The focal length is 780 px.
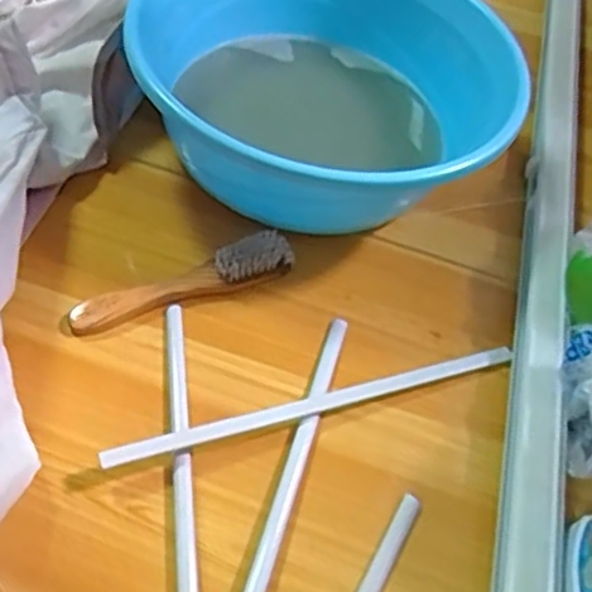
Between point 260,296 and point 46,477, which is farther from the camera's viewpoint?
point 260,296

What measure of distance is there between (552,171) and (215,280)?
0.348m

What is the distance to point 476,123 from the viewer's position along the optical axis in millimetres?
753

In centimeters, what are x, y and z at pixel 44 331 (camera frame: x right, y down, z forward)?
(-19.7, 2.8, 59.5)

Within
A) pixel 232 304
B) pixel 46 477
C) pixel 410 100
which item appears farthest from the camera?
pixel 410 100

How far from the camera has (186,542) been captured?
0.530m

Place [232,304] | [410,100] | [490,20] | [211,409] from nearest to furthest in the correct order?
1. [211,409]
2. [232,304]
3. [490,20]
4. [410,100]

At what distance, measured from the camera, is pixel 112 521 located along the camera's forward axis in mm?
528

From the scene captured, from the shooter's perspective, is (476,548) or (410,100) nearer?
(476,548)

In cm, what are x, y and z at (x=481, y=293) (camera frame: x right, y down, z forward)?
(16.0, -0.4, 70.5)

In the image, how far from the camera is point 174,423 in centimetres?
56.8

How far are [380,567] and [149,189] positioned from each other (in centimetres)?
37.1

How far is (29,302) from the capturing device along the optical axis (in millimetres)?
604

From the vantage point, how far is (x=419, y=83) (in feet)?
2.621

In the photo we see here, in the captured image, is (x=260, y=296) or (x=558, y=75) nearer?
(x=260, y=296)

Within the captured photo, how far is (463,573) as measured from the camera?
55.8 centimetres

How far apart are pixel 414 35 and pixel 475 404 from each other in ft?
1.245

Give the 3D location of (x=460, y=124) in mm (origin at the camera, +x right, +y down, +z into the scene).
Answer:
(159, -170, 770)

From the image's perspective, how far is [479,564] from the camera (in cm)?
56.3

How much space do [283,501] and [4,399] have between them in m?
0.206

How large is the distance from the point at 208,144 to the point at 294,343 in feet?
0.575

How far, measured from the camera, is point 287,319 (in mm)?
650

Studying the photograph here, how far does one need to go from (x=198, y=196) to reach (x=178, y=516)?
29.2 centimetres
